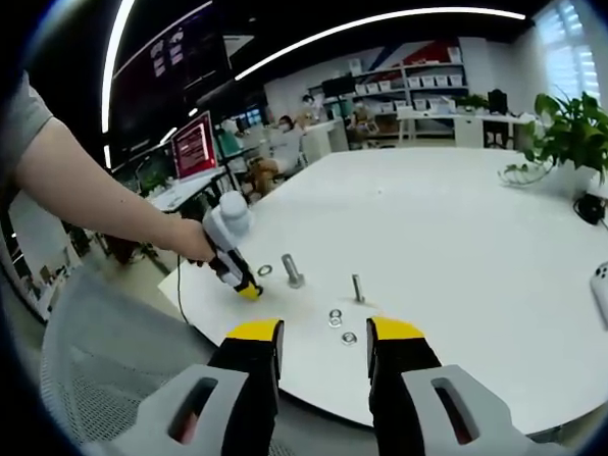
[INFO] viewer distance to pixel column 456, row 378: 4.3 centimeters
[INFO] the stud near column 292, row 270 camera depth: 38.8 centimeters
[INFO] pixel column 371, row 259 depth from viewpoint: 40.3 centimeters
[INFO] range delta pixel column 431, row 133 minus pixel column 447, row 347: 361.5 centimeters
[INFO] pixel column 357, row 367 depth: 23.2 centimeters
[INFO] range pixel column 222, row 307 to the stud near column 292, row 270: 17.1 centimeters
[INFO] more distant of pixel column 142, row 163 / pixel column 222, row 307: pixel column 142, row 163
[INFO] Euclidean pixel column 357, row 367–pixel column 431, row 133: 503.5 centimeters
